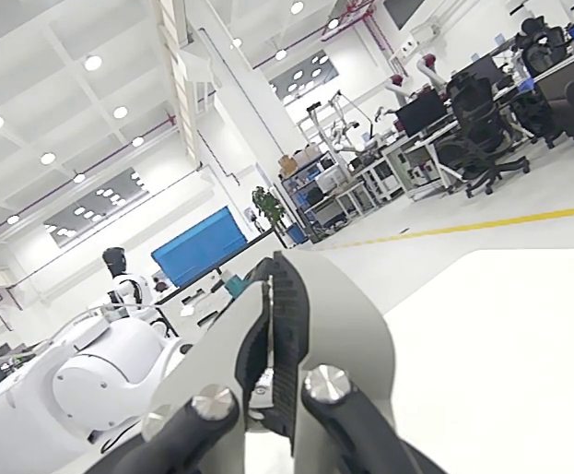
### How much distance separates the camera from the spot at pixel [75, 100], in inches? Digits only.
217.8

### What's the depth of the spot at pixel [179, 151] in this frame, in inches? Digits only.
269.7

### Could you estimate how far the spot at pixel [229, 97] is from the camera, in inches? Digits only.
225.2

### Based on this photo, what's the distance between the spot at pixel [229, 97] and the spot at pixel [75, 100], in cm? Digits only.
200.7

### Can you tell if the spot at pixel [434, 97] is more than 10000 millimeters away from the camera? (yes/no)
No.

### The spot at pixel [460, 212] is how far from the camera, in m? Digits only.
4.530

